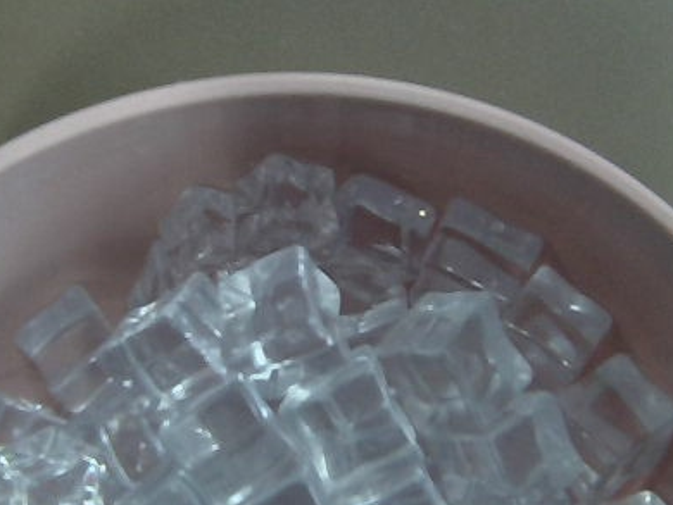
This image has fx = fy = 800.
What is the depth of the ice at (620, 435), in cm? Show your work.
Actual size ≈ 2.6 cm
Endpoints: (583, 381), (648, 475)
Apparent size = √((648 - 583)² + (475 - 381)²) = 114 px
Depth = focal length × actual size / apparent size = 800 × 2.6 / 114 = 18.2 cm
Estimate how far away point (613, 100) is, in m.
0.230
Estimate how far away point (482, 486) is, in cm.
17.5
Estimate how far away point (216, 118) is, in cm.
13.8
